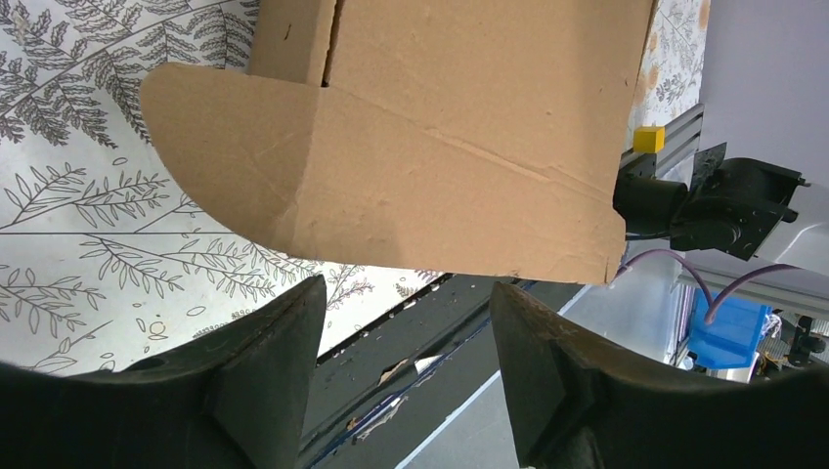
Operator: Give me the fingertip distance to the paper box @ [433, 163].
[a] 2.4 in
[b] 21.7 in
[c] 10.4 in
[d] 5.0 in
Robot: a
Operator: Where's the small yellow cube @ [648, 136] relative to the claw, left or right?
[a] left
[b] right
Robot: b
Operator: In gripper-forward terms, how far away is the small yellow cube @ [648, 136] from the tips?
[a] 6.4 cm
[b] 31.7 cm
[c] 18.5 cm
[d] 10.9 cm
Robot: b
